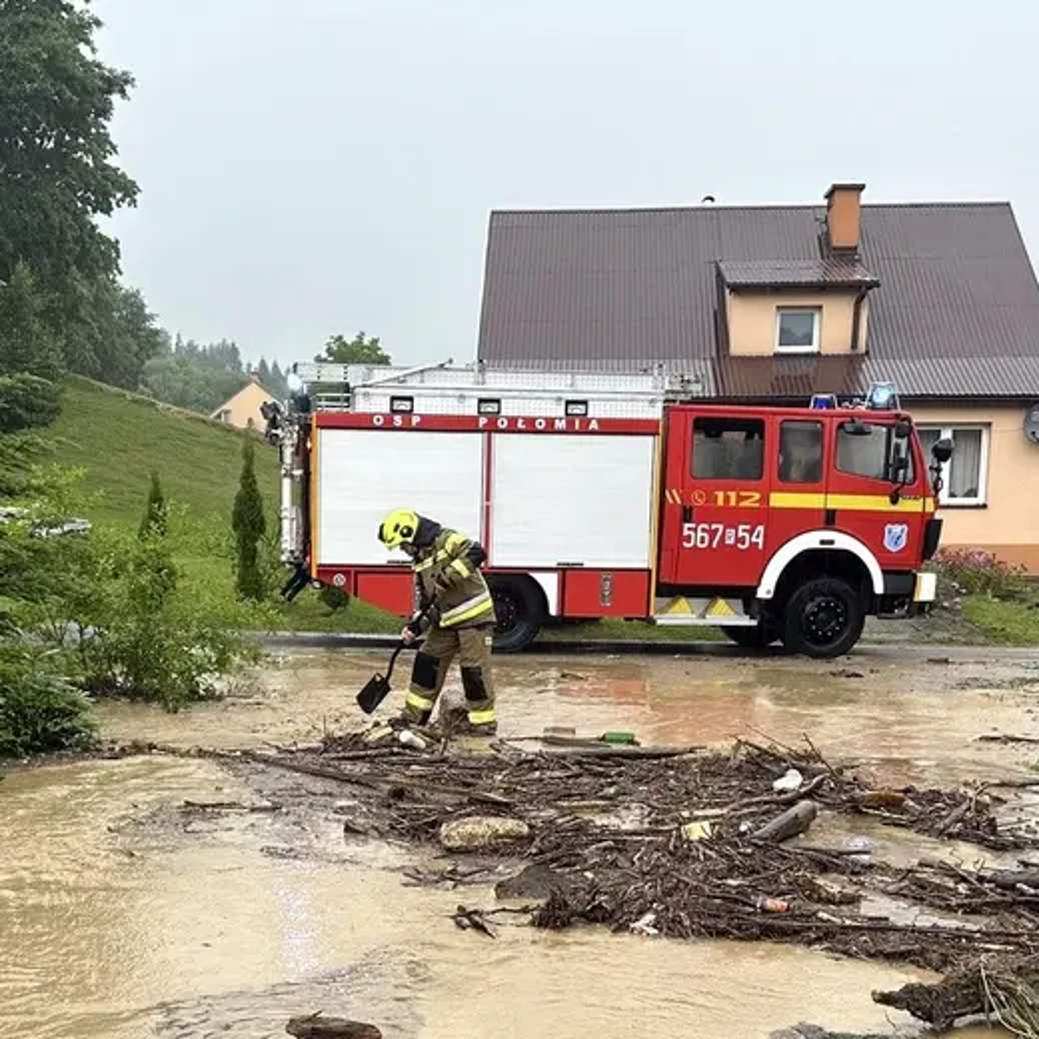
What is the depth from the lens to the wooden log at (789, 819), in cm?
600.0
